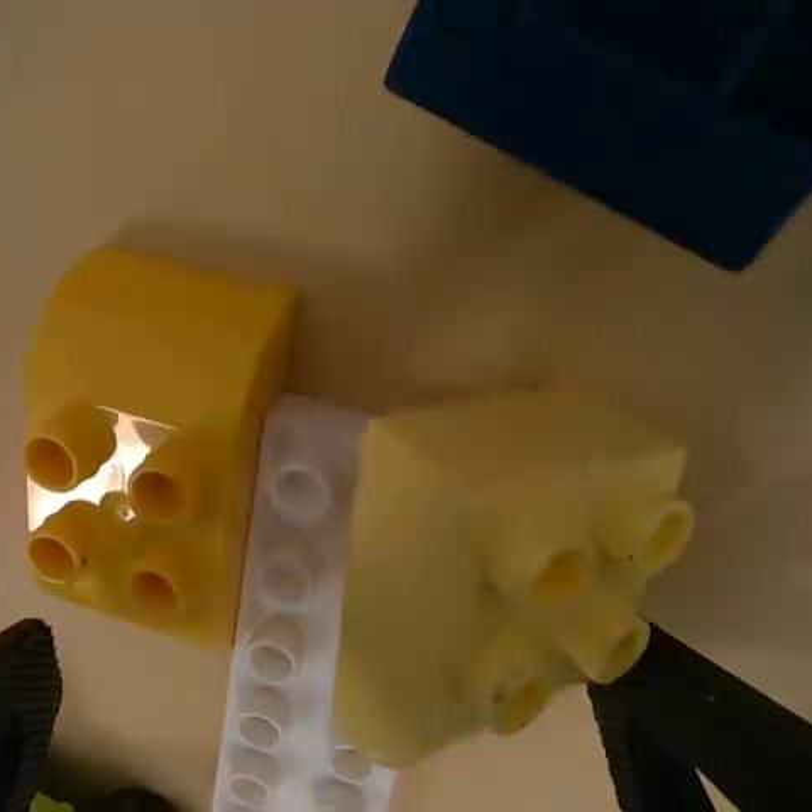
(1) How far must you still advance to be level with the white brick at column 293, row 584, in centimetres? Format: JSON
Solution: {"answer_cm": 0.8}
(2) need to line up on the white brick at column 293, row 584, how much each way
Use centimetres. Format: JSON Use signs: + is right and down.
Solution: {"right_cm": -0.5, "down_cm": -0.6}
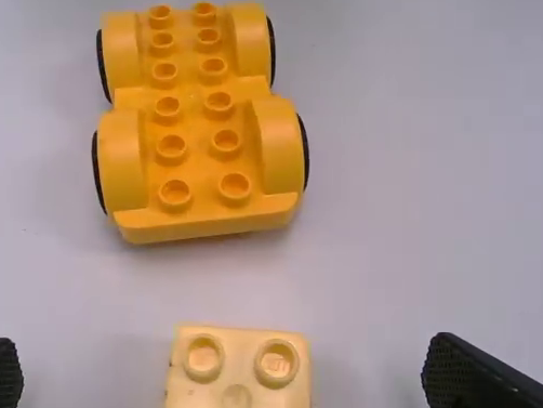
(3) need to line up on the block at column 237, row 403, how much each way
Use centimetres. Format: JSON Use signs: + is right and down.
Solution: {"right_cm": 0.3, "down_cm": 0.3}
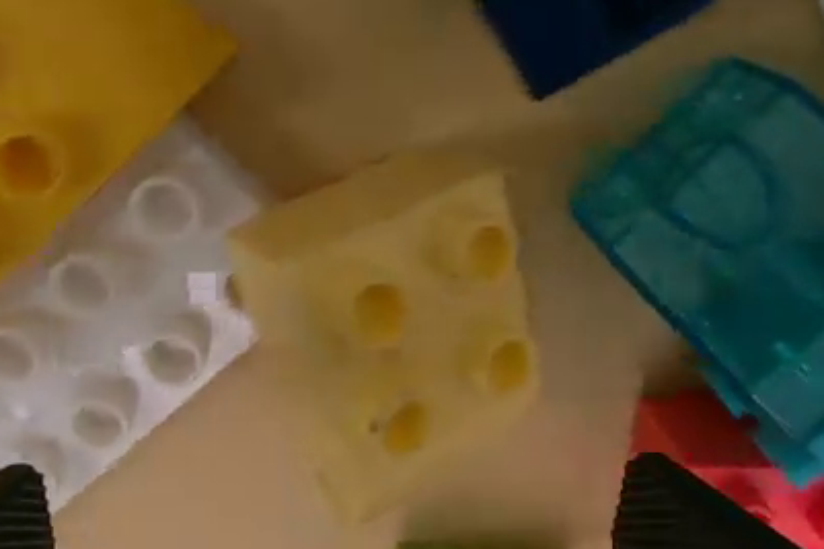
(4) need to line up on the pale yellow block, how much each way
Use centimetres. Format: JSON Positive means right and down.
Solution: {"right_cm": 0.6, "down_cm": -1.4}
